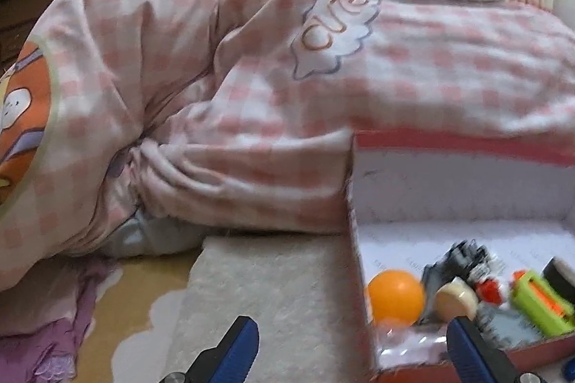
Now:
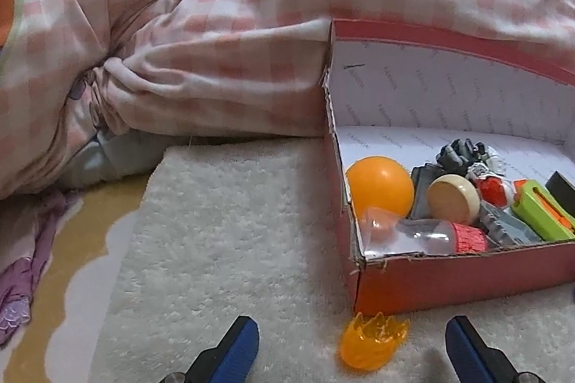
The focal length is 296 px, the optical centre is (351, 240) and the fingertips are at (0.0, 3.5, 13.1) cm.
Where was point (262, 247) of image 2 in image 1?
[296, 340]
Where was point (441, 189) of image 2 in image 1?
[445, 298]
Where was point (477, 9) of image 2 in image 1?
[483, 110]
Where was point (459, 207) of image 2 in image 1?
[460, 311]
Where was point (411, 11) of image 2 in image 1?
[424, 119]
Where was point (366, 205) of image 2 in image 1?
[383, 316]
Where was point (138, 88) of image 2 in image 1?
[179, 183]
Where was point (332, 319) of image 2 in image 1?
out of view
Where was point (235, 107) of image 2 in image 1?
[268, 209]
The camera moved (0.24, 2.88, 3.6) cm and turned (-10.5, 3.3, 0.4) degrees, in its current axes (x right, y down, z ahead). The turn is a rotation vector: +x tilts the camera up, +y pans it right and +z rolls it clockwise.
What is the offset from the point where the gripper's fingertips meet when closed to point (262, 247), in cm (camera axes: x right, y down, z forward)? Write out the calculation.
Match in image 1: (296, 340)
Lens distortion: too large to triangulate
Depth ≈ 15.8 cm
Right of the camera ≈ -4.9 cm
Down from the camera ≈ 0.4 cm
From the fingertips = (right, down, depth) - fingertips = (-4.9, 0.4, 15.8) - (0.0, 3.5, 13.1) = (-4.9, -3.1, 2.7) cm
Between the fingers? no
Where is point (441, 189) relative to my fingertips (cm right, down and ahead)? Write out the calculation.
Match in image 1: (445, 298)
Lens distortion: too large to triangulate
Depth ≈ 14.8 cm
Right of the camera ≈ 4.7 cm
Down from the camera ≈ -2.6 cm
From the fingertips = (right, down, depth) - fingertips = (4.7, -2.6, 14.8) - (0.0, 3.5, 13.1) = (4.7, -6.1, 1.7) cm
Between the fingers? no
